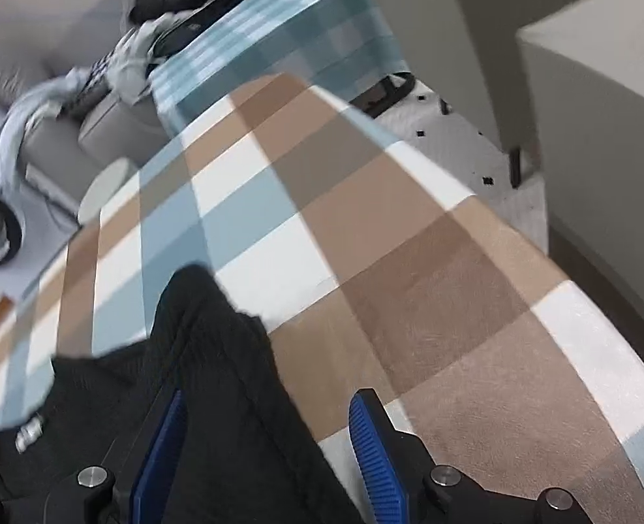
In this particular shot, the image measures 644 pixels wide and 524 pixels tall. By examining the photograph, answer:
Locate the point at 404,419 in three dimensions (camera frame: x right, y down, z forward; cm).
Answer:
(3.7, 6.5, 15.8)

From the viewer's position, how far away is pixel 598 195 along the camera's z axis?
189mm

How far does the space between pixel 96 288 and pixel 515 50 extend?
629 millimetres

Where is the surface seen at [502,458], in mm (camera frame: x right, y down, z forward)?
(73, 72, 131)

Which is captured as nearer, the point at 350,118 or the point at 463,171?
the point at 350,118

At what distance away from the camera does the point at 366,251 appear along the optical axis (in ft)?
0.715

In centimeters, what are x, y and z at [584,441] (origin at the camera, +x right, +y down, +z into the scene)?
(10.3, 6.3, 11.8)

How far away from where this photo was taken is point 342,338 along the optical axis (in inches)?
7.71

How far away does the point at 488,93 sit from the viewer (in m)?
0.535

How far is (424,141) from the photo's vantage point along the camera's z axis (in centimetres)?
88.5

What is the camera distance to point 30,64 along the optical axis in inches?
68.28

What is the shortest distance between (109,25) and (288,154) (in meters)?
2.512

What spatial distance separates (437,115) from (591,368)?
890 mm

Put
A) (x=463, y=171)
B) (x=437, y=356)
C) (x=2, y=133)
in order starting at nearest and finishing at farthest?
1. (x=437, y=356)
2. (x=463, y=171)
3. (x=2, y=133)

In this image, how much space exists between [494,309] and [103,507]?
0.534 feet

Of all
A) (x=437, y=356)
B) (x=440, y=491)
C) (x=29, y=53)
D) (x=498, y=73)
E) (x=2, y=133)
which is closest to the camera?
(x=440, y=491)

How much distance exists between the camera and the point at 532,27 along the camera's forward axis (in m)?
0.172

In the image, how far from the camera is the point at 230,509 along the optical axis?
0.153m

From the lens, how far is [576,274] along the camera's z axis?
0.260m

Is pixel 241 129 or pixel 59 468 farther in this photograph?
pixel 241 129

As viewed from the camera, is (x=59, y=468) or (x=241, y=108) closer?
(x=59, y=468)

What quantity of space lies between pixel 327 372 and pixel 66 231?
7.614 feet

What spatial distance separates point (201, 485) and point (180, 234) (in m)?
0.214
